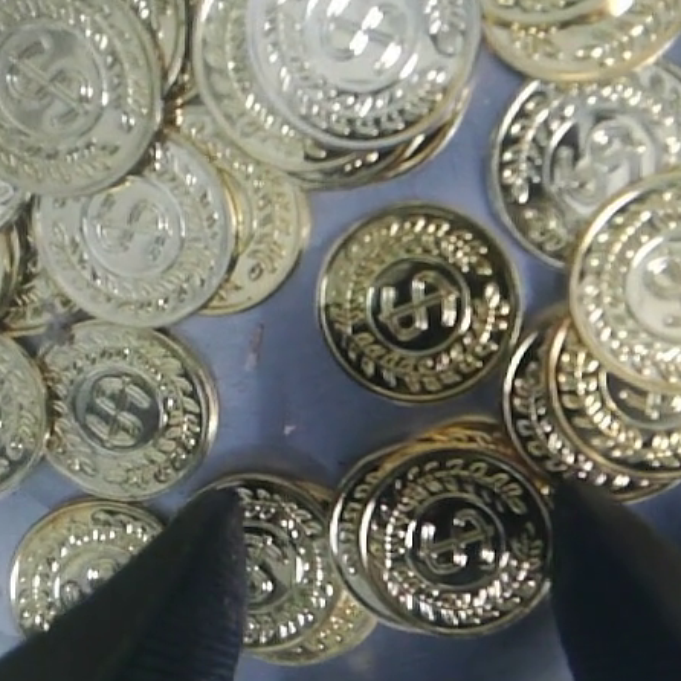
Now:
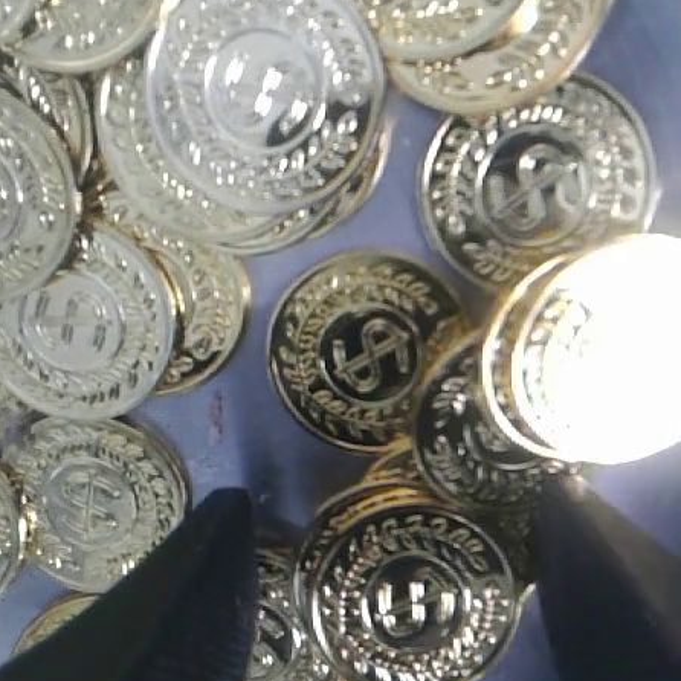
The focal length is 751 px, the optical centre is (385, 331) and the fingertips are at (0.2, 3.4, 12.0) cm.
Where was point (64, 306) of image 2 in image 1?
[128, 211]
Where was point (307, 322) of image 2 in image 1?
[361, 264]
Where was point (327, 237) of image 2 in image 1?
[393, 184]
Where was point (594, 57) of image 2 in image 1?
[680, 48]
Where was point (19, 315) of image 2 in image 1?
[81, 213]
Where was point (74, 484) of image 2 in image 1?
[105, 389]
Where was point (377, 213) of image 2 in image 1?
[446, 167]
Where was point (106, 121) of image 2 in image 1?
[202, 34]
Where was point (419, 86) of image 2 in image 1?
[510, 48]
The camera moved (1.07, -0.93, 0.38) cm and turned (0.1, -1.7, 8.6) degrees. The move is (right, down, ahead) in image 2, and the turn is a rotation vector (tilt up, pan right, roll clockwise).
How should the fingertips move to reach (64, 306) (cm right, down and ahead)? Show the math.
Match in image 1: (128, 211)
Lens distortion: small
With the camera's turn undone = (128, 211) rotated by (-0.1, 1.7, -8.6) degrees = (138, 251)
Disparity in x = 138 − 64 = 74 px
Pixels from centre = 138 − 385 = -247 px
Depth = (focal length × move right − pixels from centre × move ahead) / disparity = (751 × 1.07 − (-247) × 0.38) / 74 = (803.57 − (-93.86)) / 74 = 897.43 / 74 = 12.1 cm
Right of the camera = (x − centre x) × depth / focal length = (64 − 385) × 12.1 / 751 = -5.2 cm
Down from the camera = (y − centre y) × depth / focal length = (306 − 331) × 12.1 / 751 = -0.4 cm
Offset = (right, down, depth) − fingertips = (-5.2, -0.4, 12.1) − (0.2, 3.4, 12.0) = (-5.4, -3.8, 0.1) cm
Would the fingertips close on that exact spot? no
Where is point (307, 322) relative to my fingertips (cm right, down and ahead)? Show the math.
Match in image 1: (361, 264)
Lens distortion: small
With the camera's turn undone = (361, 264) rotated by (-0.1, 1.7, -8.6) degrees = (374, 268)
Disparity in x = 374 − 307 = 67 px
Pixels from centre = 374 − 385 = -11 px
Depth = (focal length × move right − pixels from centre × move ahead) / disparity = (751 × 1.07 − (-11) × 0.38) / 67 = (803.57 − (-4.18)) / 67 = 807.75 / 67 = 12.1 cm
Right of the camera = (x − centre x) × depth / focal length = (307 − 385) × 12.1 / 751 = -1.3 cm
Down from the camera = (y − centre y) × depth / focal length = (322 − 331) × 12.1 / 751 = -0.1 cm
Offset = (right, down, depth) − fingertips = (-1.3, -0.1, 12.1) − (0.2, 3.4, 12.0) = (-1.5, -3.5, 0.1) cm
Would the fingertips close on that exact spot? no
